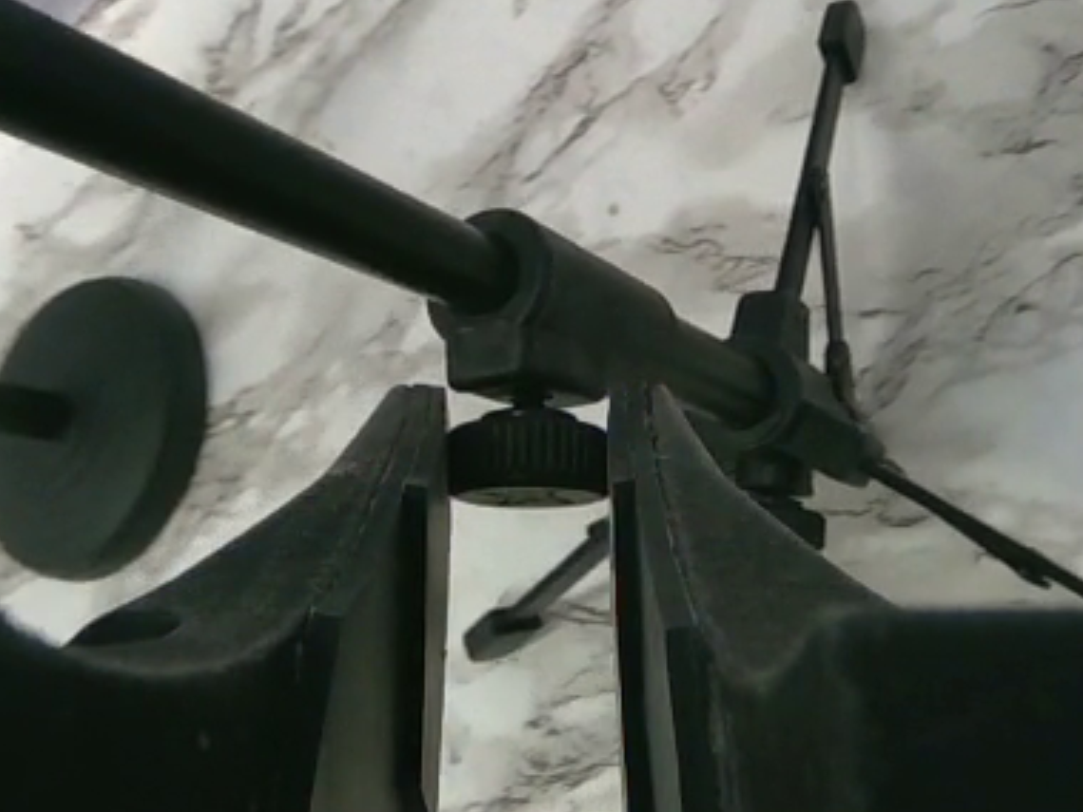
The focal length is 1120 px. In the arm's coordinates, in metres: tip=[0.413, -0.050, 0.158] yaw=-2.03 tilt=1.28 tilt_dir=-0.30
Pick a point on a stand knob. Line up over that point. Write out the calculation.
Stand knob: pixel (514, 460)
Spot straight below the gripper: (537, 416)
Offset right in the picture ≈ 0.000 m
Offset up in the picture ≈ -0.006 m
Picture right, in the arm's axes = (cos(yaw), sin(yaw)) = (cos(-2.03), sin(-2.03)) = (-0.443, -0.896)
Picture up, in the arm's axes = (-sin(yaw), cos(yaw)) = (0.896, -0.443)
Move = offset right · picture right + offset up · picture up = 0.000 · (-0.443, -0.896) + (-0.006) · (0.896, -0.443) = (-0.005, 0.003) m
New position = tip + move = (0.413, -0.050) + (-0.005, 0.003) = (0.408, -0.047) m
Distance to move = √((-0.005)² + 0.003²) = 0.006 m
Lined up before the move (within 0.02 m)? 0.006 < 0.02, so yes
